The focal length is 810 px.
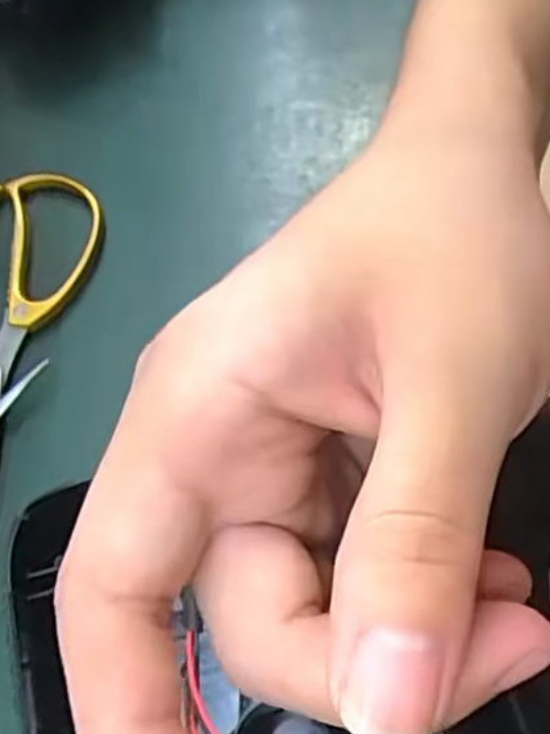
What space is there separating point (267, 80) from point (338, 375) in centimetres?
27.1

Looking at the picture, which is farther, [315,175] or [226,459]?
[315,175]

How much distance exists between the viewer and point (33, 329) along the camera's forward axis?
321mm

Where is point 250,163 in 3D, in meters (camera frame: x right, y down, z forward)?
(-0.011, -0.089, 0.353)

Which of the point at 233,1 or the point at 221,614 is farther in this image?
the point at 233,1

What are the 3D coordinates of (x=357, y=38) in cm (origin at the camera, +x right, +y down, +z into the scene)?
(3.8, -15.1, 37.3)

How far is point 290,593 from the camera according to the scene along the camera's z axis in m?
0.129

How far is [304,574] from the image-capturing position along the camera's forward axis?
0.434 ft

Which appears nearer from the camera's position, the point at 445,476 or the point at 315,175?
the point at 445,476

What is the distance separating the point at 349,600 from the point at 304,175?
9.93 inches

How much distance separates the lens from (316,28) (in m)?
0.374

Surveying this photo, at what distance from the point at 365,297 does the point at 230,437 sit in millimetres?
30

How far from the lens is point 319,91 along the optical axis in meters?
0.358

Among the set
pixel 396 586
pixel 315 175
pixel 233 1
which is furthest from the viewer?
pixel 233 1

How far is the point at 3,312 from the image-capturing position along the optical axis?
1.061 feet

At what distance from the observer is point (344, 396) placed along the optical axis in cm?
13.0

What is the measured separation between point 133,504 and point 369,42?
1.011 ft

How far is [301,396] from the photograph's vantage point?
127 mm

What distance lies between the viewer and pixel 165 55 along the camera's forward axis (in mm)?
387

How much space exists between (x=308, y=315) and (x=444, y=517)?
3.7 centimetres

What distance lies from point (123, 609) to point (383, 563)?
0.038 m

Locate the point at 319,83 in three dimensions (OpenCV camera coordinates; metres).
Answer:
(0.020, -0.126, 0.360)

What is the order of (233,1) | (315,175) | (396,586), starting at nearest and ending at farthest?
(396,586)
(315,175)
(233,1)
